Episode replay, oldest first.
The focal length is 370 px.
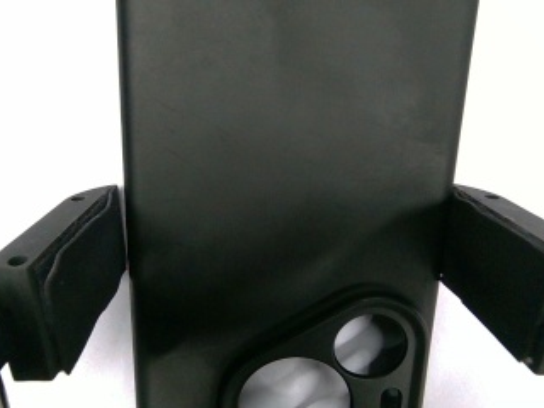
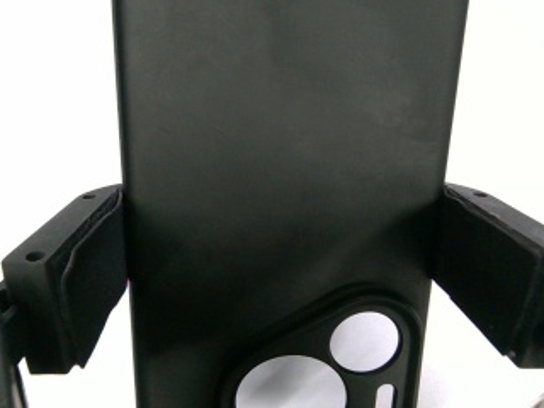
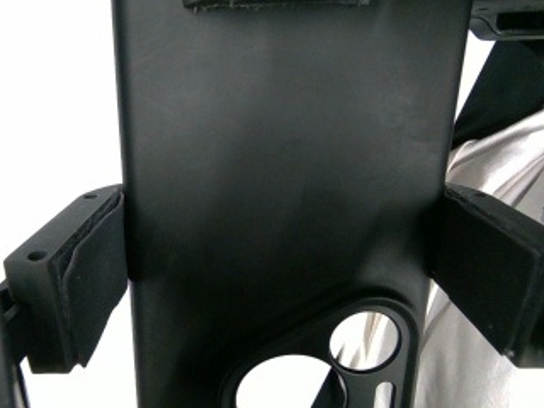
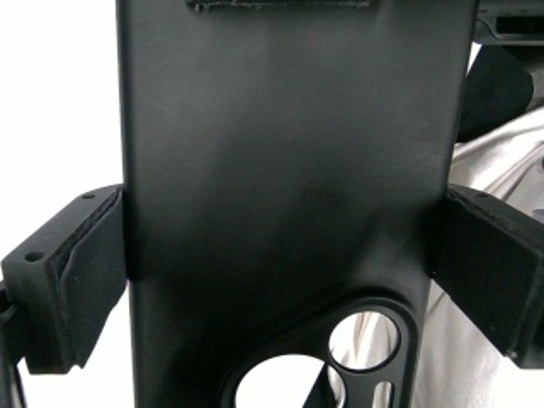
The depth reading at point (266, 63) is 2.8 inches.
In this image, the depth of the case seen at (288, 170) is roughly 3.0 inches.
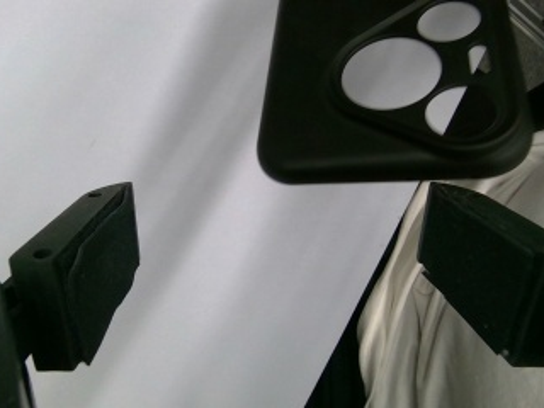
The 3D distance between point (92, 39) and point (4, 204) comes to 4.3 inches.
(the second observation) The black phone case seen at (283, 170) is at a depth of 3.0 inches.
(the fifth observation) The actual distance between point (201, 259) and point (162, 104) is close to 3.9 inches.
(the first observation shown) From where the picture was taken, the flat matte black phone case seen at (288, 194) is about 3.1 inches away.
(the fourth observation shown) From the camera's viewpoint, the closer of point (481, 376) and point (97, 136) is point (97, 136).
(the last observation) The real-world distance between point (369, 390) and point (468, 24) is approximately 12.1 inches.
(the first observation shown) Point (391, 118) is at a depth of 3.1 inches.
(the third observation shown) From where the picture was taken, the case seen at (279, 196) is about 3.0 inches away.
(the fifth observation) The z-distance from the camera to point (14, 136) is 8.0 inches.
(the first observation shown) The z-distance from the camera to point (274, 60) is 2.9 inches.
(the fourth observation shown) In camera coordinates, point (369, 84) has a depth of 2.9 inches.
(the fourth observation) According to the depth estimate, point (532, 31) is 4.2 inches from the camera.
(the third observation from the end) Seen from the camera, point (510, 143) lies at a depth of 10.8 inches.
